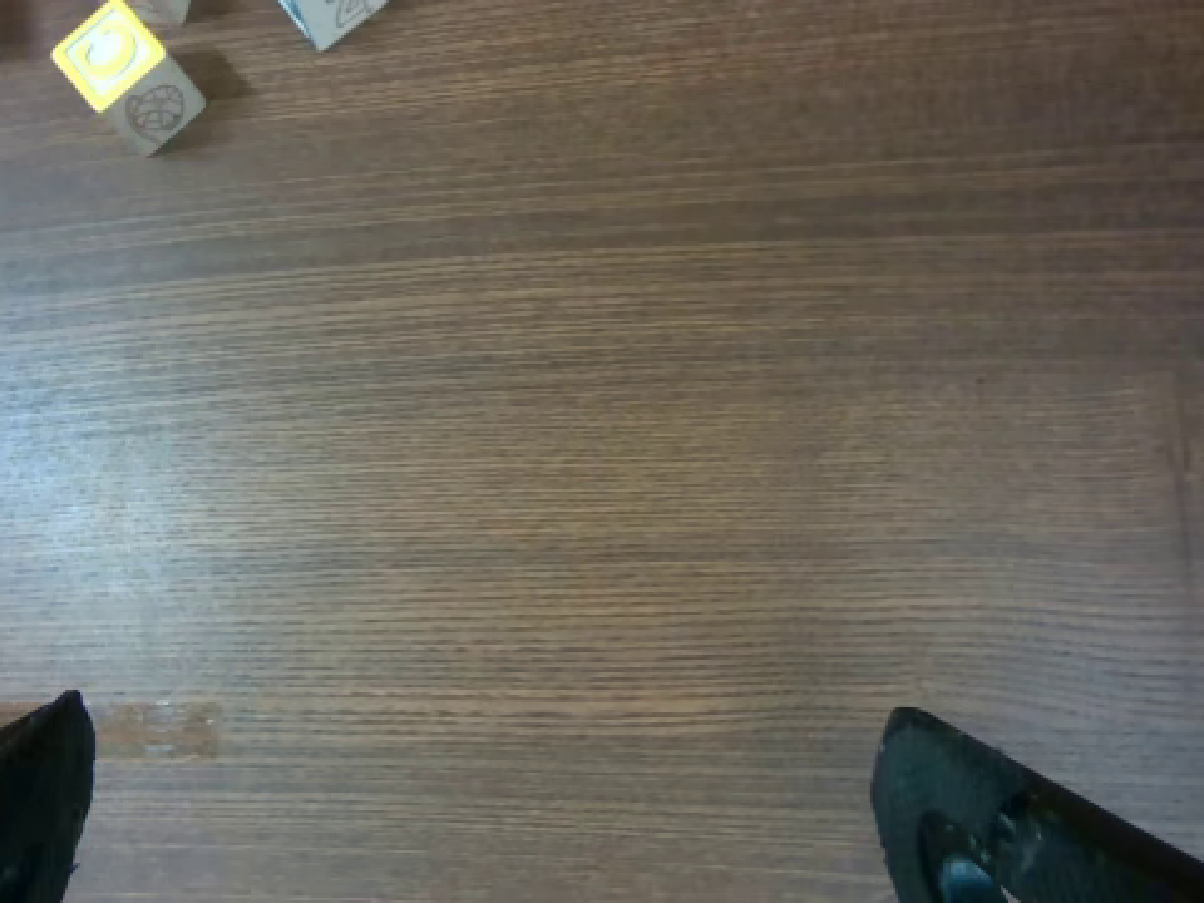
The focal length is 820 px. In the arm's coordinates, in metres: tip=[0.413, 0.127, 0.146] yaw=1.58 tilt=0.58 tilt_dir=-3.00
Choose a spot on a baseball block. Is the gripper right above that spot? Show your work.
Baseball block: at (116, 61)
Spot straight below the gripper: (529, 641)
Offset right in the image ≈ -0.130 m
Offset up in the image ≈ 0.181 m
Image right, in the arm's axes = (cos(yaw), sin(yaw)) = (cos(1.58), sin(1.58)) = (-0.009, 1.000)
Image up, in the arm's axes = (-sin(yaw), cos(yaw)) = (-1.000, -0.009)
Move = offset right * image right + offset up * image up = -0.130 * (-0.009, 1.000) + 0.181 * (-1.000, -0.009) = (-0.180, -0.132) m
Goal = tip + move = (0.413, 0.127) + (-0.180, -0.132) = (0.233, -0.005) m
Length of the move = sqrt((-0.180)^2 + (-0.132)^2) = 0.223 m
Lined up (within 0.02 m)? 0.223 >= 0.02, so no
